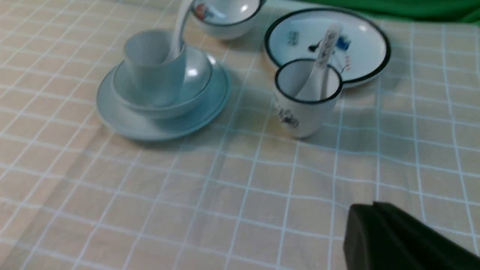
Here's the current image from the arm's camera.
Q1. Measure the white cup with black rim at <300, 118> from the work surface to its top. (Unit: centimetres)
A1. Its top is 7.5 cm up.

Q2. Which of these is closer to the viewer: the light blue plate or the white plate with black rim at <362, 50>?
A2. The light blue plate is closer to the camera.

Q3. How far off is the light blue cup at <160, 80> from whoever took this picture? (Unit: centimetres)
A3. It's about 40.5 cm away.

